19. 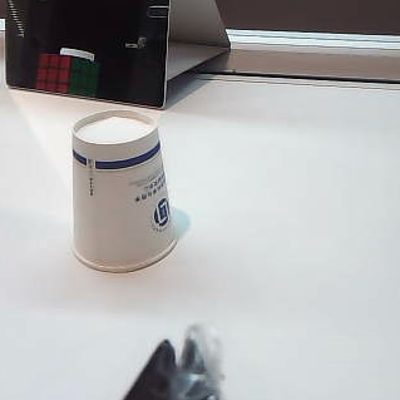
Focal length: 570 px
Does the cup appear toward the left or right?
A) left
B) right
A
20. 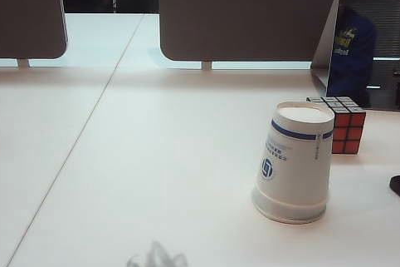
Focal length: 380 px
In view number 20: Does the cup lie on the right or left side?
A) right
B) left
A
